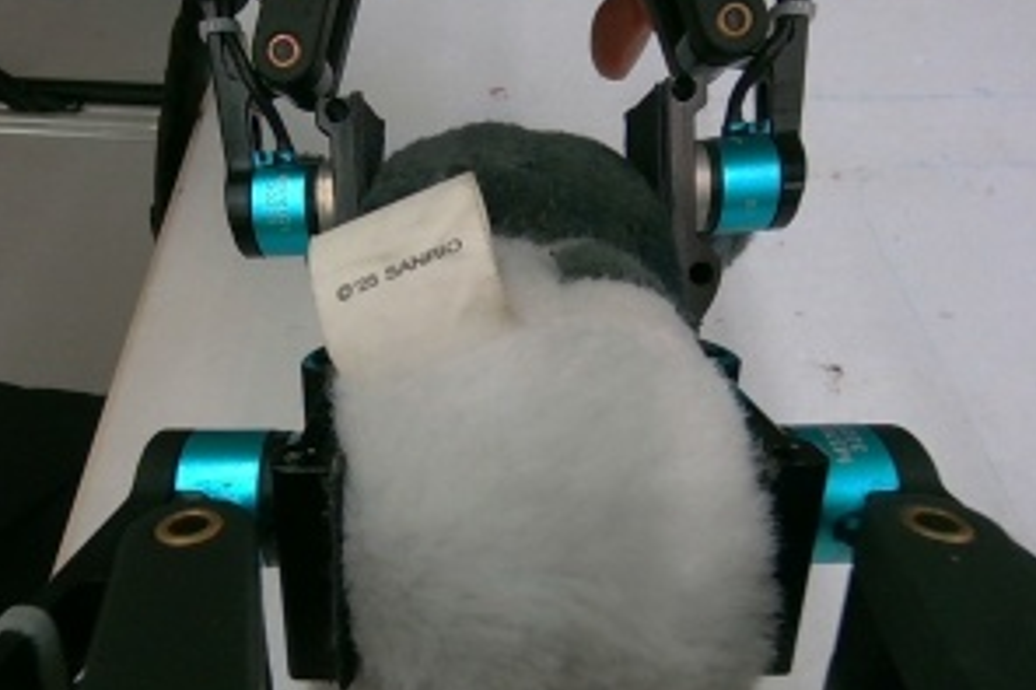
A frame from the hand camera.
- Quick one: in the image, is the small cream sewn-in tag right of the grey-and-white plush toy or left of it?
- left
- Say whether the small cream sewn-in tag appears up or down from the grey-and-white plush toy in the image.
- up
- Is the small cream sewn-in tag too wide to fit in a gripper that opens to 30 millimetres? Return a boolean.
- false
